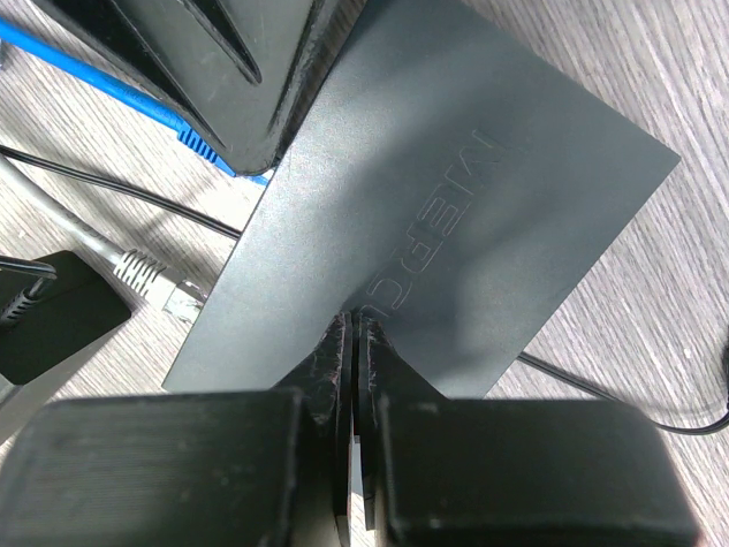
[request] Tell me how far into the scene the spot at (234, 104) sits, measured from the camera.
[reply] 11.9 centimetres
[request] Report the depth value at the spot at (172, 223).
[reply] 17.2 centimetres
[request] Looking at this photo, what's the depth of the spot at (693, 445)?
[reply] 18.8 centimetres
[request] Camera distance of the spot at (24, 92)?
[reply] 15.9 centimetres
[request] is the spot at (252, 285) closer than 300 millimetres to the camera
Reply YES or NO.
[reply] YES
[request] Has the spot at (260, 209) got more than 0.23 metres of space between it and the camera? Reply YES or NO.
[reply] NO
